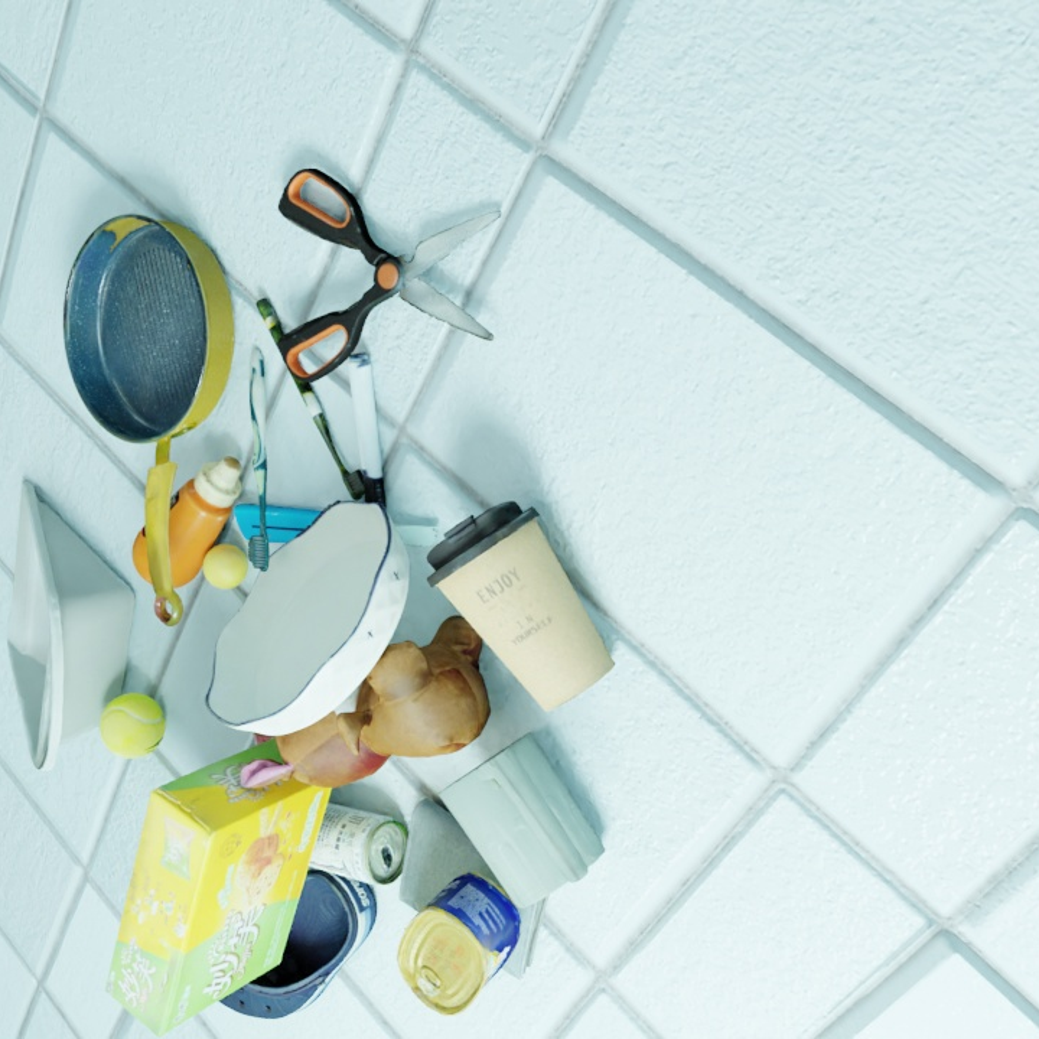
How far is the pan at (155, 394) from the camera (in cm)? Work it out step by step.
Edges: (158, 218), (158, 618)
True size parallel to the image plane: about 34.6 cm
Size in the image = 618 - 218 = 400 px
Focal length: about 1320 px
Distance = focal length * true size / size in the image = 1320 * 34.6 / 400 = 114.2 cm
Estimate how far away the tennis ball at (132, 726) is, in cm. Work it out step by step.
Edges: (132, 692), (132, 759)
True size parallel to the image plane: about 6.7 cm
Size in the image = 759 - 692 = 67 px
Distance = focal length * true size / size in the image = 1320 * 6.7 / 67 = 132.0 cm
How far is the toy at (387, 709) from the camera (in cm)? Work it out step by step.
Edges: (242, 785), (479, 669)
True size parallel to the image plane: about 20.5 cm
Size in the image = sqrt((479 - 242)^2 + (785 - 669)^2) = 264 px
Distance = focal length * true size / size in the image = 1320 * 20.5 / 264 = 102.5 cm
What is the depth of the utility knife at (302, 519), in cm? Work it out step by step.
Edges: (233, 521), (442, 536)
True size parallel to the image plane: about 17.3 cm
Size in the image = sqrt((442 - 233)^2 + (536 - 521)^2) = 210 px
Distance = focal length * true size / size in the image = 1320 * 17.3 / 210 = 108.7 cm
